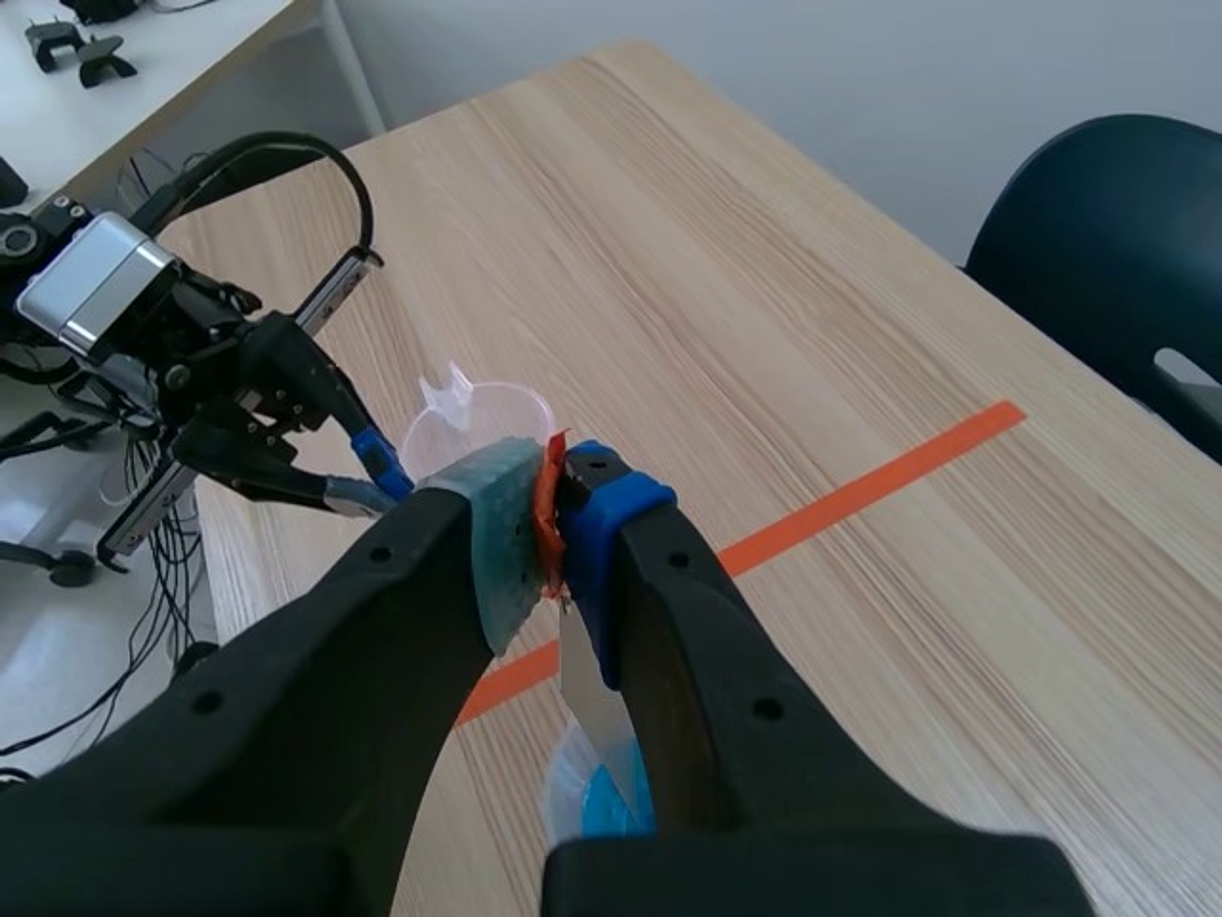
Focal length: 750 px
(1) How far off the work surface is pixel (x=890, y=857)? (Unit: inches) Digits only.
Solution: 14.5
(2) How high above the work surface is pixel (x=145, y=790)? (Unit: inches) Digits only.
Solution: 14.5
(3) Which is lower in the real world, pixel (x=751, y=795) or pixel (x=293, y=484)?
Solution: pixel (x=293, y=484)
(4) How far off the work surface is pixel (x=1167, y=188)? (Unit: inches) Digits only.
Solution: 1.8
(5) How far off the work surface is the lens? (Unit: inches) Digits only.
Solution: 16.5
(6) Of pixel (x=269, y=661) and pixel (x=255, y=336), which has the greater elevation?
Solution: pixel (x=269, y=661)
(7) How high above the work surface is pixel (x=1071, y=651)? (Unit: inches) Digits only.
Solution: 0.0
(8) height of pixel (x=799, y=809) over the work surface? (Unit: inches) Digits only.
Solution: 14.1
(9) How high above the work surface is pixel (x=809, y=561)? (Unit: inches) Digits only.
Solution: 0.0
